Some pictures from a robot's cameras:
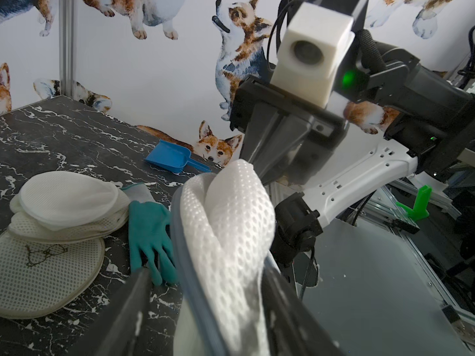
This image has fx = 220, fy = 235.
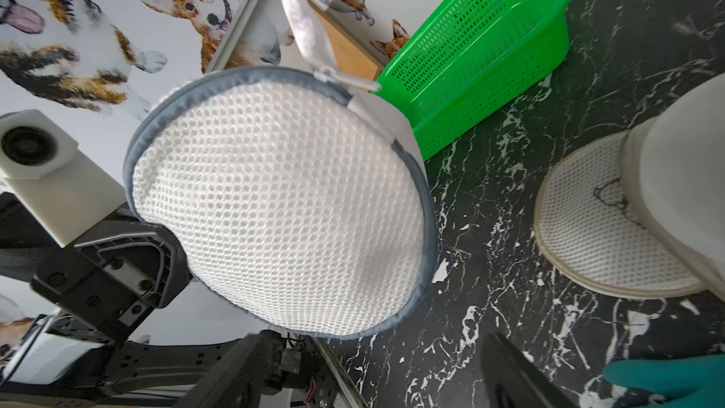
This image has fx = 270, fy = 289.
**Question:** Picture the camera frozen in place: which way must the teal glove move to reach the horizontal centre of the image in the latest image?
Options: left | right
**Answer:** left

